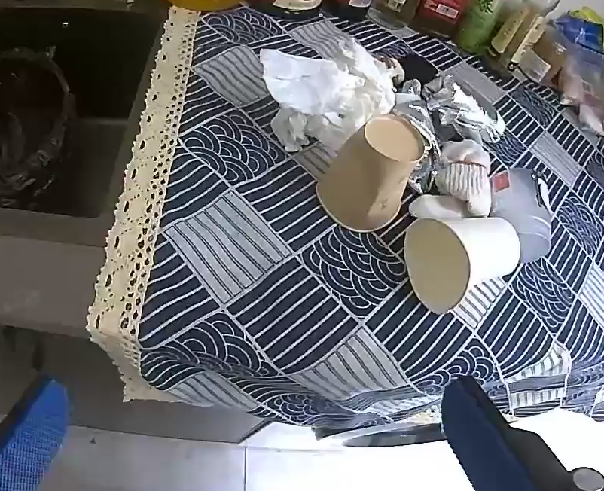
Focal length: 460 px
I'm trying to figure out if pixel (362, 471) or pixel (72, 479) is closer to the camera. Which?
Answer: pixel (72, 479)
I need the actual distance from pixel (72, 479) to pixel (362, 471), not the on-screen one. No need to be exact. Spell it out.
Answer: seventy-six centimetres
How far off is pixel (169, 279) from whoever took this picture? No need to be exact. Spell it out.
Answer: thirty-three centimetres
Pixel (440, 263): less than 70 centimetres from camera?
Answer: yep
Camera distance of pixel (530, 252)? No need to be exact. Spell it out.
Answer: forty centimetres
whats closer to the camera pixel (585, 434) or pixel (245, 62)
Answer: pixel (245, 62)
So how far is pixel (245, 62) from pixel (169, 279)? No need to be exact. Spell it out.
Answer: twenty-seven centimetres
